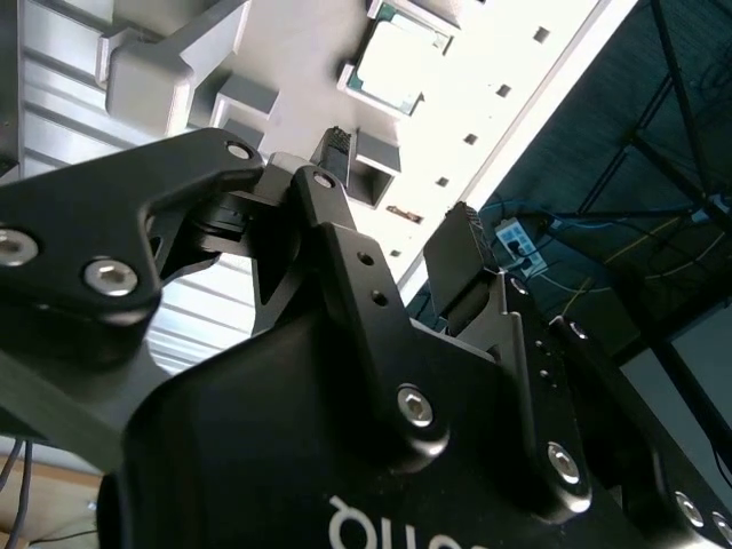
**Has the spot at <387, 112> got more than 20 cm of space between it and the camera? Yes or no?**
yes

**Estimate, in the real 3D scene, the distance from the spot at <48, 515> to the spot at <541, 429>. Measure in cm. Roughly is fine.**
roughly 131 cm

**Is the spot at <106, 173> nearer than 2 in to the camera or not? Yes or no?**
no

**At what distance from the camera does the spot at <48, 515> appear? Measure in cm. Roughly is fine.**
roughly 102 cm

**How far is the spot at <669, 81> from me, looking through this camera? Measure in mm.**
roughly 1090 mm

